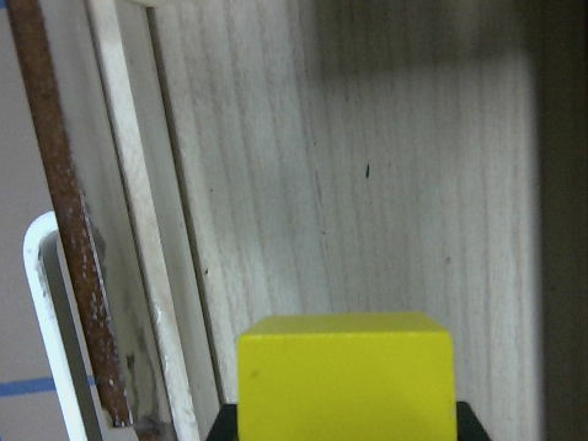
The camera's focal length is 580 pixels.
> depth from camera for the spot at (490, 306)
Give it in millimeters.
244 mm, roughly.
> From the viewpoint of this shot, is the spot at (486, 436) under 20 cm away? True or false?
True
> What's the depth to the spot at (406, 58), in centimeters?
21.8 cm or so.
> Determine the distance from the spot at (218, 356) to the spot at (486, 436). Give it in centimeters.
Straight line: 14.2 cm.
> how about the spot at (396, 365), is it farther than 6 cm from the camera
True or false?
True
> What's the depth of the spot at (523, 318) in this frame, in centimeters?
The depth is 24.5 cm.
